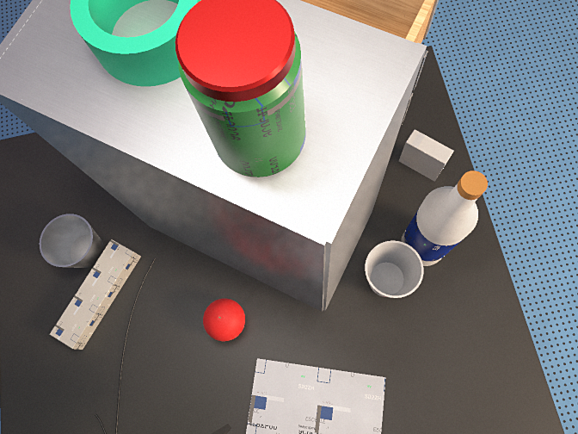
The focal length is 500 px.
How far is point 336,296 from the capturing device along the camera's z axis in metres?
0.853

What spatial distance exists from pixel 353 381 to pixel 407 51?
1.822ft

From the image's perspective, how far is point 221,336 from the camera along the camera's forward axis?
794mm

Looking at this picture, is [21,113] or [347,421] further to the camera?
[347,421]

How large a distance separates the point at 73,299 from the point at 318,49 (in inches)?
24.57

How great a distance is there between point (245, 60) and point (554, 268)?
4.761 feet

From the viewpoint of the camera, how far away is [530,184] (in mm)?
1552

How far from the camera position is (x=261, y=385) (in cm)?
81.9

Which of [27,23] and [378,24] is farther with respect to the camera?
[378,24]

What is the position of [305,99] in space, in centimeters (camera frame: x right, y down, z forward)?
(1.4, -9.9, 42.5)

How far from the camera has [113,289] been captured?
0.852 metres

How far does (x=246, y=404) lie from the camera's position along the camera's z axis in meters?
0.812

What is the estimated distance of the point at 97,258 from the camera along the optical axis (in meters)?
0.880

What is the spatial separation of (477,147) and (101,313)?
1237mm

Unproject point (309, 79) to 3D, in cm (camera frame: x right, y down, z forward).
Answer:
(1.7, -11.7, 43.1)

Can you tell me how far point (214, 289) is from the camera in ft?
2.849

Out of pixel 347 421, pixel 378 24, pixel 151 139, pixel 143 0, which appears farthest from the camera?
pixel 347 421
